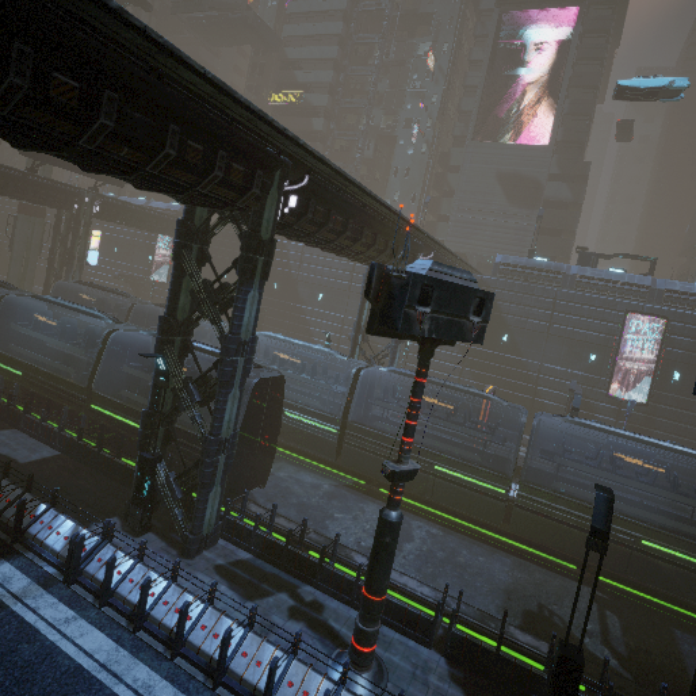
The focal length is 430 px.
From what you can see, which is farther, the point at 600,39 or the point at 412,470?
the point at 600,39

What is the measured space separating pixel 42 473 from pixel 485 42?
5806cm

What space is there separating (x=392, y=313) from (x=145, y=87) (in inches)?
243

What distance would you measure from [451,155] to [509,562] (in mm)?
45366

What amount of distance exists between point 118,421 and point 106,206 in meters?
27.7

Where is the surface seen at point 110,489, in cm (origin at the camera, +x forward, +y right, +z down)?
(1647, -832, 491)

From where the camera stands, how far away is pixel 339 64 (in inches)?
2073

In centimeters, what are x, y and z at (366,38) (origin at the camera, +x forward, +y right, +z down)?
(5320, 246, -4031)

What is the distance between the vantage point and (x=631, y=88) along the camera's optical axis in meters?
27.1

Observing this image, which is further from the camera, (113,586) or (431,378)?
(431,378)

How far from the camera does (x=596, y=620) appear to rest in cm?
1565

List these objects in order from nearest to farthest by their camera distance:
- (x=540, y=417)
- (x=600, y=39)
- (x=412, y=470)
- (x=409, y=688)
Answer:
(x=412, y=470), (x=409, y=688), (x=540, y=417), (x=600, y=39)

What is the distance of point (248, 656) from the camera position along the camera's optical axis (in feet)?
33.1

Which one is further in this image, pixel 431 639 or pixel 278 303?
pixel 278 303

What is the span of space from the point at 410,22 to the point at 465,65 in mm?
10836

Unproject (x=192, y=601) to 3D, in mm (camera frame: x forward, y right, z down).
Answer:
(11090, -3605, 5943)

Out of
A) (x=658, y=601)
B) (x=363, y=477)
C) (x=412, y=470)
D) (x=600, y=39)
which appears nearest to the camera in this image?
(x=412, y=470)

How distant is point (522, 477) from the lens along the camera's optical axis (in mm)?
18152

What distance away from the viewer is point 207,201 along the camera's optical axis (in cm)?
1142

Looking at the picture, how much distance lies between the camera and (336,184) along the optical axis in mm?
14691

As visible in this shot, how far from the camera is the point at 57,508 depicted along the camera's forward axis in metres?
14.9

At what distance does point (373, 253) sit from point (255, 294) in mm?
7677

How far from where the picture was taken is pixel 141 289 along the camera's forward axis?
5287 cm
